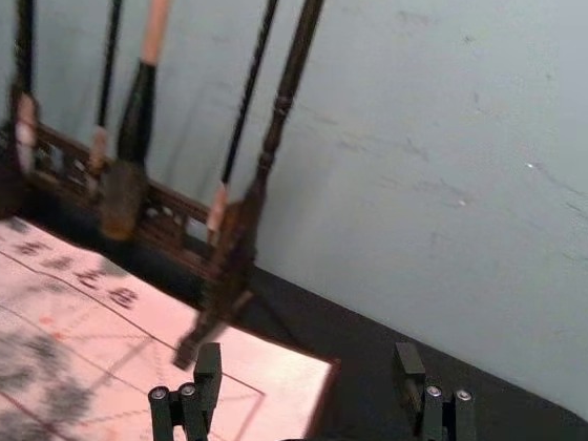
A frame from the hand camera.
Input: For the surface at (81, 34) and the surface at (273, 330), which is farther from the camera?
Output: the surface at (81, 34)
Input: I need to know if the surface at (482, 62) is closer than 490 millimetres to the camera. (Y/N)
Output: Y
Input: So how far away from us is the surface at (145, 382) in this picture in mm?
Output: 288 millimetres
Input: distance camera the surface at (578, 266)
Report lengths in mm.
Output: 366 millimetres
